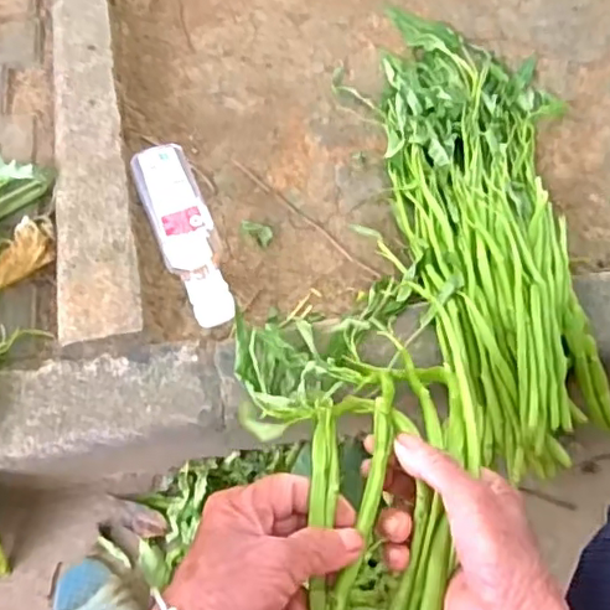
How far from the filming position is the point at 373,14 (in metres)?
0.92

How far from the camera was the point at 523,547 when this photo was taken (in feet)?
1.15

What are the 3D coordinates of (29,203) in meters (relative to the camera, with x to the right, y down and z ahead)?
(-0.309, -0.114, 0.776)

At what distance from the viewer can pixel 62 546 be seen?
72.3 cm

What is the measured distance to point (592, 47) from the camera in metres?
0.88

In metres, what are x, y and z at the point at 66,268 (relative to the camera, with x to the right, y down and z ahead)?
(-0.245, -0.038, 0.717)

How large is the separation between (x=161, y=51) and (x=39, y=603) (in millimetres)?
661

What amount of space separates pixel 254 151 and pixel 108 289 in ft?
0.79

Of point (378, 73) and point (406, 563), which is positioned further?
point (378, 73)

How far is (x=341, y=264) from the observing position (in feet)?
2.49

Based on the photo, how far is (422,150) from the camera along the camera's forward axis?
78.0cm

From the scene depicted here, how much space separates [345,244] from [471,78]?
10.24 inches

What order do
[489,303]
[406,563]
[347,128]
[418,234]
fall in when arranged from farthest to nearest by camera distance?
1. [347,128]
2. [418,234]
3. [489,303]
4. [406,563]

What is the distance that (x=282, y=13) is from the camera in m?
0.92

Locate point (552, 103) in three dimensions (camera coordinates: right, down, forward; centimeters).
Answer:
(29.1, -23.8, 82.5)

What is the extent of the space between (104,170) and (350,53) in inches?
13.69

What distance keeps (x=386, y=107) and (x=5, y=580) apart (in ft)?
2.14

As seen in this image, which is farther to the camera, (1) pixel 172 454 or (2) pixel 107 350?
(1) pixel 172 454

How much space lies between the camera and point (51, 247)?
76.1cm

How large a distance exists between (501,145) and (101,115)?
45.6 centimetres

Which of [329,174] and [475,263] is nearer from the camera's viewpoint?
[475,263]

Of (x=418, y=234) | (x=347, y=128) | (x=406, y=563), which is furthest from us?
(x=347, y=128)

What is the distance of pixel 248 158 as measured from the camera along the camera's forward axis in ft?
2.67
